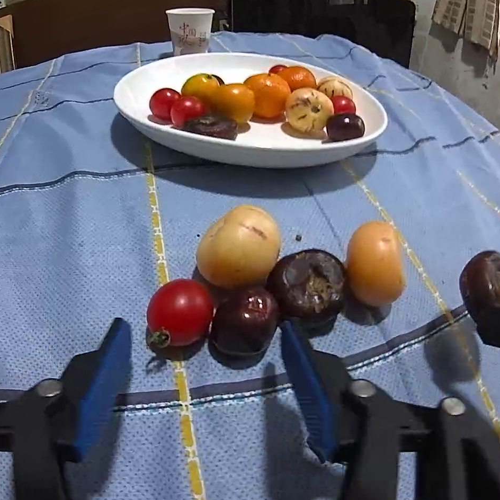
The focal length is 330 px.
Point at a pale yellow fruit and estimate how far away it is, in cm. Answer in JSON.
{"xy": [237, 252], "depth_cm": 13.8}
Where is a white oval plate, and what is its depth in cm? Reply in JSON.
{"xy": [261, 148], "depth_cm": 19.0}
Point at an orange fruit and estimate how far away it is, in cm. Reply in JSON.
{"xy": [269, 90], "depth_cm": 25.8}
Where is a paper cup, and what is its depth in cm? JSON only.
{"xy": [190, 26], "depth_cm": 39.5}
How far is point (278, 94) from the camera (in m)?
0.259
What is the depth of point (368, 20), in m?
1.102
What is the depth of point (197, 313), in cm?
13.1
